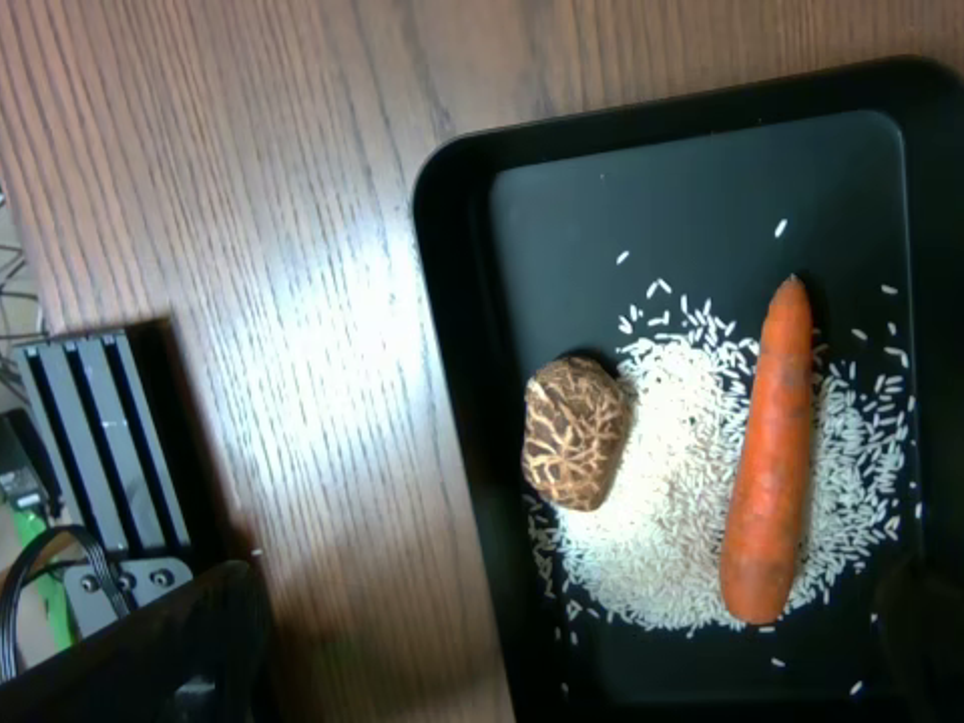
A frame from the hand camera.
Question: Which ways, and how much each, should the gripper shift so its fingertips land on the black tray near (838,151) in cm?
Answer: 9.8 right / 3.7 up / 17.8 forward

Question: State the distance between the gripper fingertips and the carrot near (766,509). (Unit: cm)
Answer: 17.4

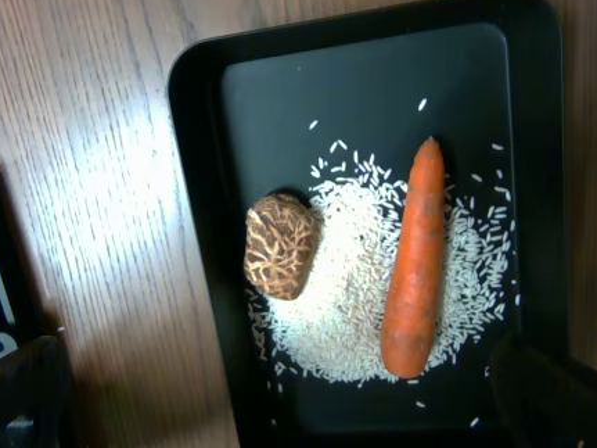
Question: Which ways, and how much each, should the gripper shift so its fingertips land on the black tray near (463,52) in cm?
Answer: 9.7 right / 3.8 up / 17.7 forward

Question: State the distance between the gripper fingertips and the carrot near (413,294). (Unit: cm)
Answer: 17.1

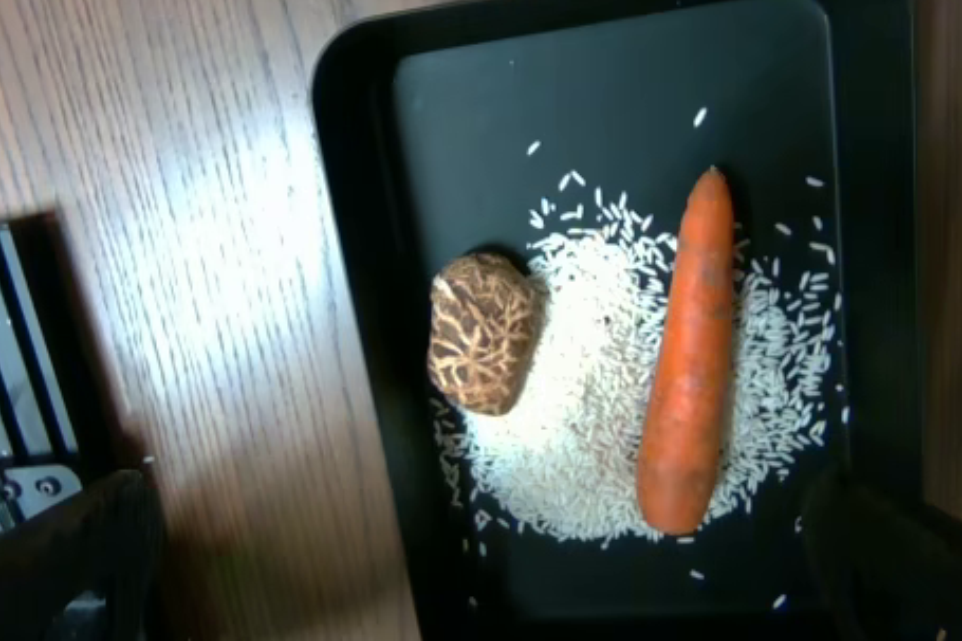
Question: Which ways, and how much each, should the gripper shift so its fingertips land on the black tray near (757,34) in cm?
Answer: 9.6 right / 3.9 up / 17.7 forward

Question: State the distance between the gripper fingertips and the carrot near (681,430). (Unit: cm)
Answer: 17.2

